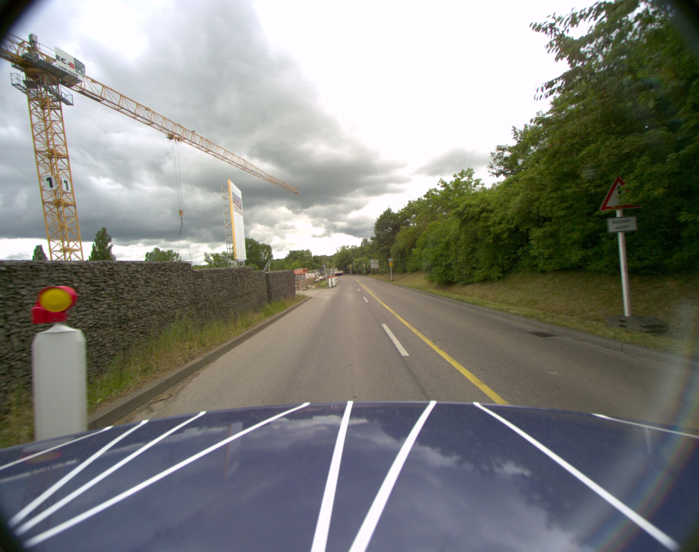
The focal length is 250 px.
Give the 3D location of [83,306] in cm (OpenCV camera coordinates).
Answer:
(-388, 41, 357)

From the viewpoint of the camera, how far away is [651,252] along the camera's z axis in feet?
18.3

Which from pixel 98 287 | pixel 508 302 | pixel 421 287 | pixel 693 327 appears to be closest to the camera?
pixel 98 287

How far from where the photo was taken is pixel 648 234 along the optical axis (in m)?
5.24

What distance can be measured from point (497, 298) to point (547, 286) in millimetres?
2013

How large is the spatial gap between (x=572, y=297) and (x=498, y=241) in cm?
434

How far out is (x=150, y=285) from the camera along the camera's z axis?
476cm

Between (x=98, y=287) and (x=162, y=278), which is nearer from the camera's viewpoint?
(x=98, y=287)

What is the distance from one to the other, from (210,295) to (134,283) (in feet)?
7.85

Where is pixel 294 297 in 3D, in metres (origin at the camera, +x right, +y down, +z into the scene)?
(-3.62, 1.22, 15.62)

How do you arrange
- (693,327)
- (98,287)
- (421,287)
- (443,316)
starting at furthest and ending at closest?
(421,287) > (443,316) > (693,327) > (98,287)

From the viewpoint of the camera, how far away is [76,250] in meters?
26.5

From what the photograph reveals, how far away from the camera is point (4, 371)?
2.69 meters

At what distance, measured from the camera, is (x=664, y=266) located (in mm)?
5670

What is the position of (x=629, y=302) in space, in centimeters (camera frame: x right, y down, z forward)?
(687, 57, 605)

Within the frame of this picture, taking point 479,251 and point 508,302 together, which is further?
point 479,251

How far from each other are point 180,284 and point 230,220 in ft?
41.9

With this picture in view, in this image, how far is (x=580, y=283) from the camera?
25.7 ft

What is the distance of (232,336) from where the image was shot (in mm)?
6511

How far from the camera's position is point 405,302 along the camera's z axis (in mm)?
13430

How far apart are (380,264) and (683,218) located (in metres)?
48.9

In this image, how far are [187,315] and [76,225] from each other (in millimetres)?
34151

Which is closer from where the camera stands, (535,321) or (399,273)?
(535,321)
